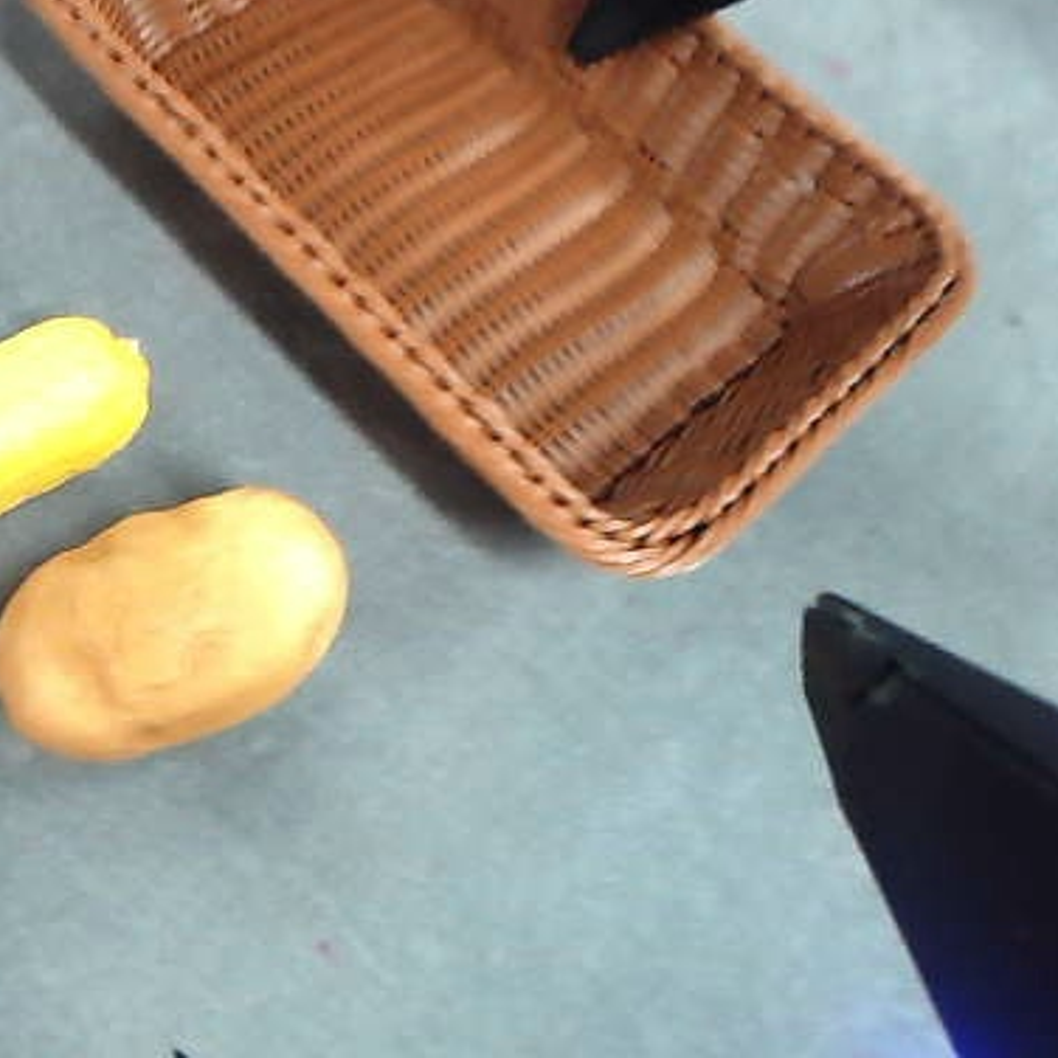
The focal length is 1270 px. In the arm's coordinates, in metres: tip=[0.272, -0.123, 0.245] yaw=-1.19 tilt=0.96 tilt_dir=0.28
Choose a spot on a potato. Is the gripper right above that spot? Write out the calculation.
Potato: at (167, 620)
Going straight down, the gripper lands at: (247, 1001)
Gap right in the image: about -0.028 m
Gap up in the image: about 0.075 m
Image right, in the arm's axes = (cos(yaw), sin(yaw)) = (cos(-1.19), sin(-1.19)) = (0.372, -0.928)
Image up, in the arm's axes = (-sin(yaw), cos(yaw)) = (0.928, 0.372)
Move = gap right * image right + gap up * image up = -0.028 * (0.372, -0.928) + 0.075 * (0.928, 0.372) = (0.059, 0.054) m
Target = tip + move = (0.272, -0.123) + (0.059, 0.054) = (0.331, -0.069) m
Length of the move = sqrt(0.059^2 + 0.054^2) = 0.080 m
Lined up (within 0.02 m)? 0.080 >= 0.02, so no
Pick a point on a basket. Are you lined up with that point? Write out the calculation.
Basket: at (443, 187)
Going straight down, the gripper lands at: (247, 1001)
Gap right in the image: about 0.055 m
Gap up in the image: about 0.270 m
Image right, in the arm's axes = (cos(yaw), sin(yaw)) = (cos(-1.19), sin(-1.19)) = (0.372, -0.928)
Image up, in the arm's axes = (-sin(yaw), cos(yaw)) = (0.928, 0.372)
Move = gap right * image right + gap up * image up = 0.055 * (0.372, -0.928) + 0.270 * (0.928, 0.372) = (0.271, 0.049) m
Target = tip + move = (0.272, -0.123) + (0.271, 0.049) = (0.543, -0.074) m
Length of the move = sqrt(0.271^2 + 0.049^2) = 0.275 m
Lined up (within 0.02 m)? 0.275 >= 0.02, so no
